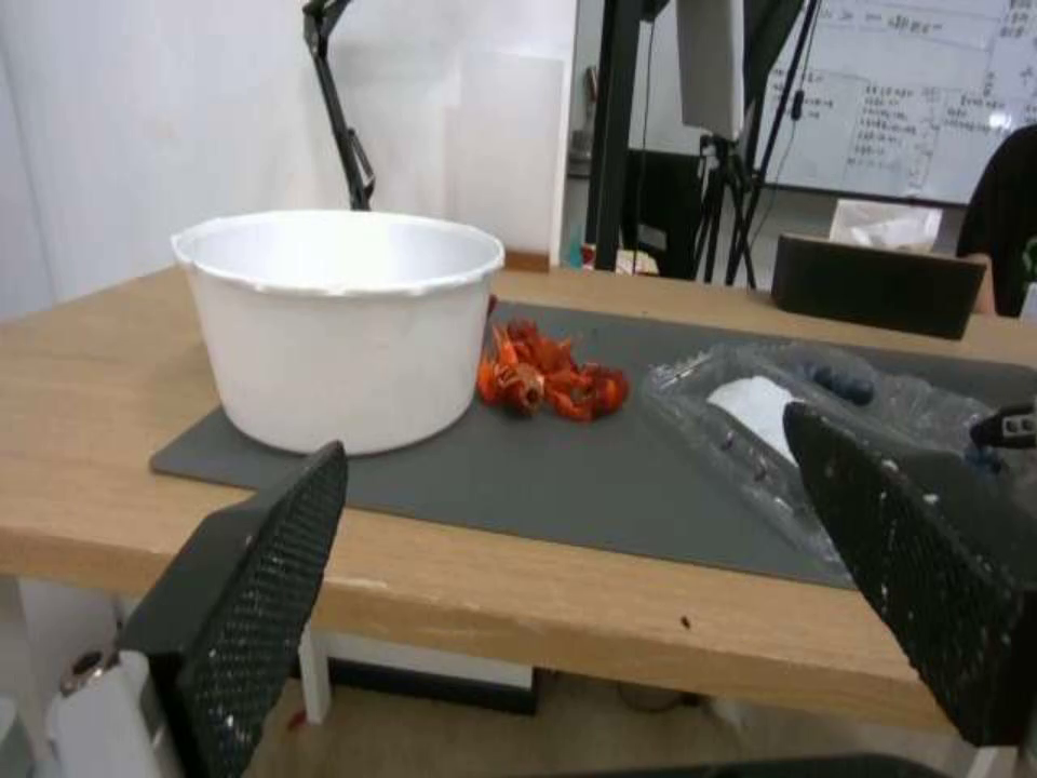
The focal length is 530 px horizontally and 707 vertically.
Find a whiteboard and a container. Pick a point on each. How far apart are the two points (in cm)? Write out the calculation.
Whiteboard: pixel (916, 88), depth ≈ 207.8 cm
Container: pixel (344, 317), depth ≈ 29.2 cm
Offset in the image plane ≈ 190.6 cm
Depth offset = 207.8 - 29.2 = 178.6 cm
Total distance = √(offset in the image plane² + depth offset²) = √(190.6² + 178.6²) = 261.2 cm
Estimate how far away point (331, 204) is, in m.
0.85
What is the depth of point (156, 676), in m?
0.06
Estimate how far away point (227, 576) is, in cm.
7.6
